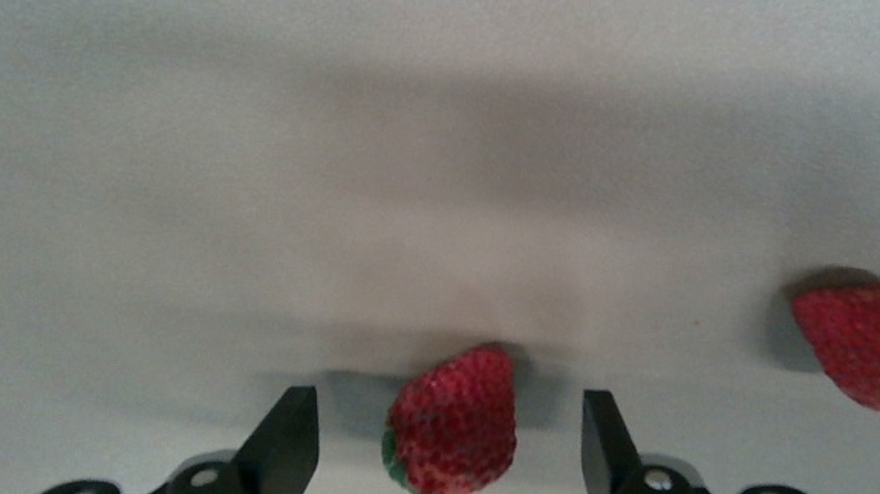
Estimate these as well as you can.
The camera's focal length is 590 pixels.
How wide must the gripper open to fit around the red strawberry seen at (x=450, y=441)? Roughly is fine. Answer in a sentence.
I'd estimate 3cm.

